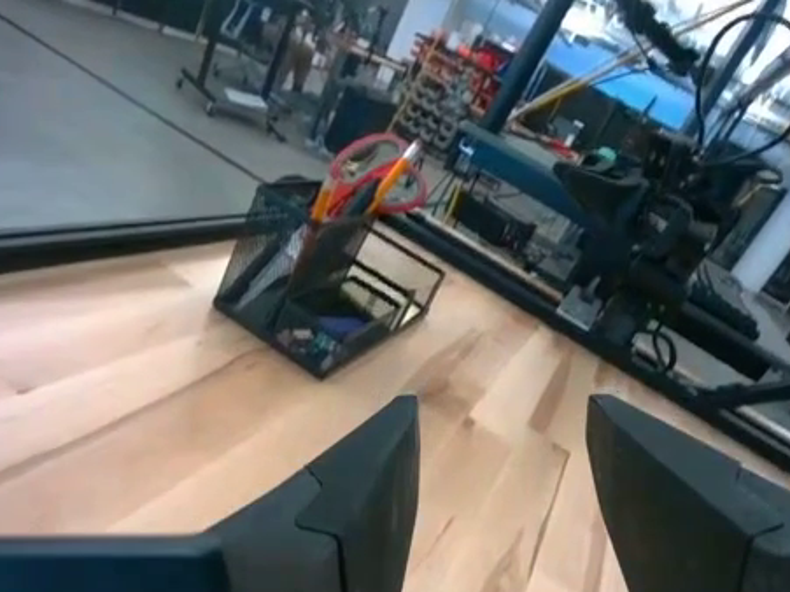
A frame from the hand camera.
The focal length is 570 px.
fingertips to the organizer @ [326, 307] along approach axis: 12 inches
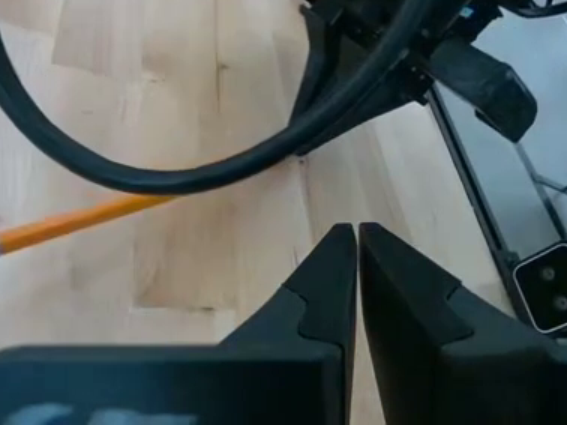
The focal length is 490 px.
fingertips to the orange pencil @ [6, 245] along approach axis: 2 inches
